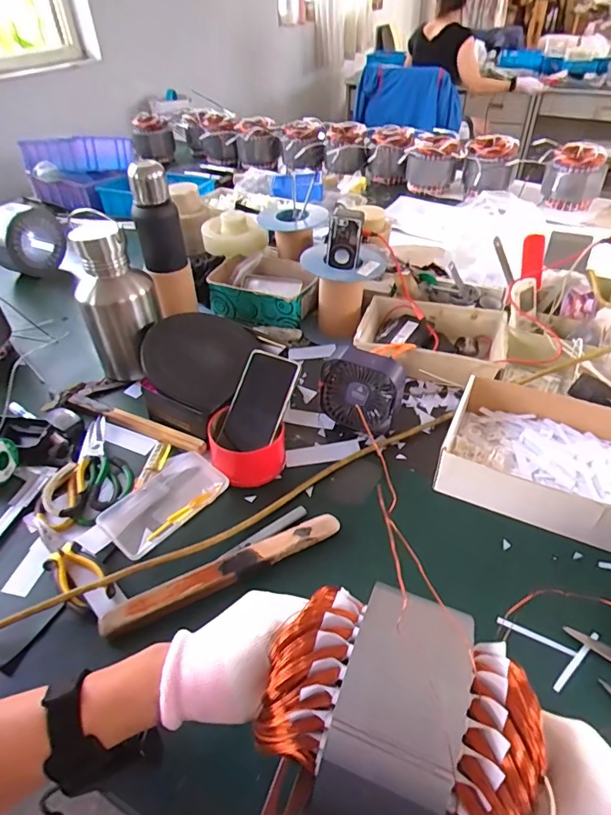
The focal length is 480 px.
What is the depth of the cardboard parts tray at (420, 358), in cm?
83.8
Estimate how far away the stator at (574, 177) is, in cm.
133.4
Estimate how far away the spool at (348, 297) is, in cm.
94.2
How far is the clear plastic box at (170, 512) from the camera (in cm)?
61.4
